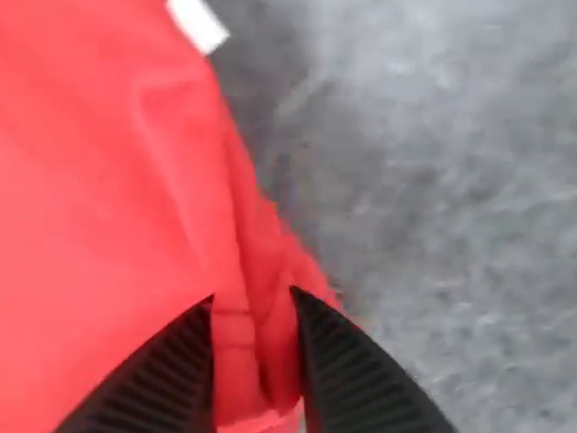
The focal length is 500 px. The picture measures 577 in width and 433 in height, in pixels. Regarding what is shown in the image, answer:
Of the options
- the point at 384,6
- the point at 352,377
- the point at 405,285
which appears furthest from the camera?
the point at 405,285

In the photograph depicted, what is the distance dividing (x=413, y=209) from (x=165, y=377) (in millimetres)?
91

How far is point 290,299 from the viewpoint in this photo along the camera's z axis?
5.01 inches

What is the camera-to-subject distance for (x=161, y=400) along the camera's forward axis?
91 millimetres

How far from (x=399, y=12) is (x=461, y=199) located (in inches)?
2.28

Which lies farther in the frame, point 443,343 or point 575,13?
point 443,343

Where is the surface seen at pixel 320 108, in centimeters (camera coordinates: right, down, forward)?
(0.9, -3.1, 14.2)

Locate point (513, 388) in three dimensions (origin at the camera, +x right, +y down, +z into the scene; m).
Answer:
(0.080, 0.061, 0.180)

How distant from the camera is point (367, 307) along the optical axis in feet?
0.546

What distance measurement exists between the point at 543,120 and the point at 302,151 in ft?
0.230

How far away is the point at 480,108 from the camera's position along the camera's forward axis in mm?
144

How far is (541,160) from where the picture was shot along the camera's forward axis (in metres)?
0.150

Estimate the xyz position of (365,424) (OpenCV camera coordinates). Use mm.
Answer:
(13, 35, 86)

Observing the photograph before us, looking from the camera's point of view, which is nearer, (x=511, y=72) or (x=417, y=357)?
(x=511, y=72)

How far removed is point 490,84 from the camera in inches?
5.55

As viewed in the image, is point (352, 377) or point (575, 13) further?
point (575, 13)

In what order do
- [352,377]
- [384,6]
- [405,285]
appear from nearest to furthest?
1. [352,377]
2. [384,6]
3. [405,285]

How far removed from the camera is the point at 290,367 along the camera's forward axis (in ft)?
0.403

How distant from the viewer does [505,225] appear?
0.515 ft

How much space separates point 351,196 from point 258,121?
0.119 ft

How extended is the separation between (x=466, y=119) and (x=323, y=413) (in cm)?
9.5

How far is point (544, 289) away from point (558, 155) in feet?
0.148

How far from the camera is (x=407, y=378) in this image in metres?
0.096
